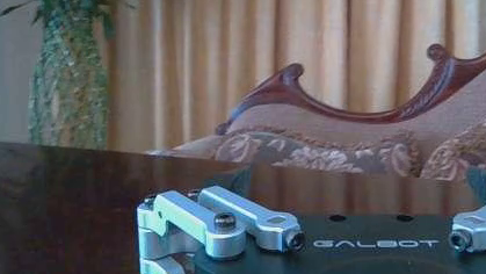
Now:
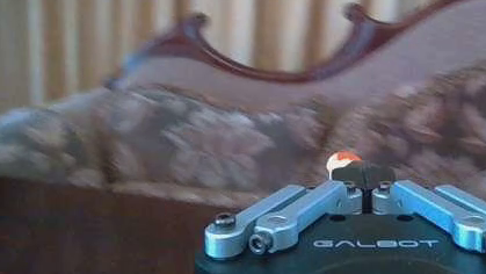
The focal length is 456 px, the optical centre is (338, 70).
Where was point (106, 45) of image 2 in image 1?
[215, 102]
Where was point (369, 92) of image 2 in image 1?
[456, 126]
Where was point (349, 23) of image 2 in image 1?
[432, 63]
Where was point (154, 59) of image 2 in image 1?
[258, 106]
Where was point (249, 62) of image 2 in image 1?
[342, 106]
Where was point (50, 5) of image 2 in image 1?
[171, 69]
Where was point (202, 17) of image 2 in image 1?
[298, 67]
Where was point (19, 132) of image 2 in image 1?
hidden
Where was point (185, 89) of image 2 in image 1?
[285, 130]
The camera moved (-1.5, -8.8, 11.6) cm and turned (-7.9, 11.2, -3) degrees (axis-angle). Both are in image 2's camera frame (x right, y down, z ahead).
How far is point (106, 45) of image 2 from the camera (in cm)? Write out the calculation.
In image 1: (215, 102)
Lens distortion: small
With the camera's turn undone = (215, 102) rotated by (7.9, -11.2, 3) degrees = (112, 29)
Disparity in y = 29 - 45 = -16 px
Pixels from centre = 29 - 70 = -41 px
Depth = (focal length · move down - pixels from centre · move ahead) / disparity = (456 · (-8.8) - (-41) · 11.6) / (-16) = (-4012.8 - (-475.6)) / (-16) = -3537.2 / (-16) = 221.1 cm
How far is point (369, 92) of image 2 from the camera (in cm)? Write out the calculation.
In image 1: (456, 126)
Lens distortion: small
With the camera's turn undone = (456, 126) rotated by (7.9, -11.2, 3) degrees = (362, 66)
Disparity in y = 66 - 92 = -26 px
Pixels from centre = 66 - 70 = -4 px
Depth = (focal length · move down - pixels from centre · move ahead) / disparity = (456 · (-8.8) - (-4) · 11.6) / (-26) = (-4012.8 - (-46.4)) / (-26) = -3966.4 / (-26) = 152.6 cm
